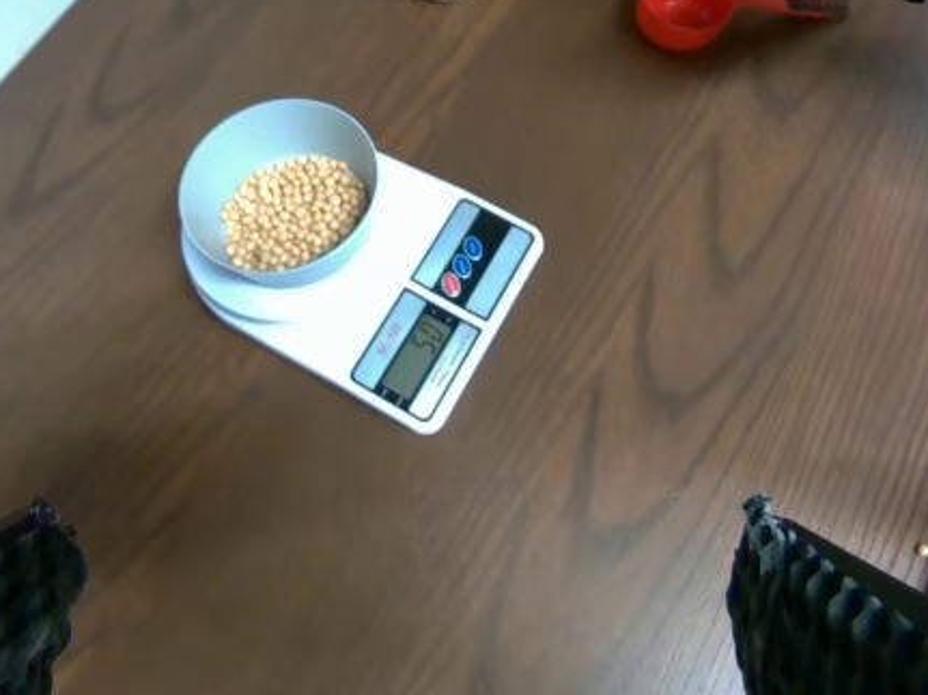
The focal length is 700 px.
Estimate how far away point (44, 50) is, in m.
0.584
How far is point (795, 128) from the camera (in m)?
0.481
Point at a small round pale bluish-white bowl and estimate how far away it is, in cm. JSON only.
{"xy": [272, 132], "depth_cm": 44.3}
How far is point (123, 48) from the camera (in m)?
0.575
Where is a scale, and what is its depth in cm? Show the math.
Pixel: (388, 328)
Edge pixels: (295, 360), (407, 166)
Size in pixels = sqrt((407 - 295)**2 + (360 - 166)**2) = 224 px
Actual size ~ 15.0 cm
Distance from the camera = focal length * actual size / size in pixels = 700 * 15.0 / 224 = 46.9 cm
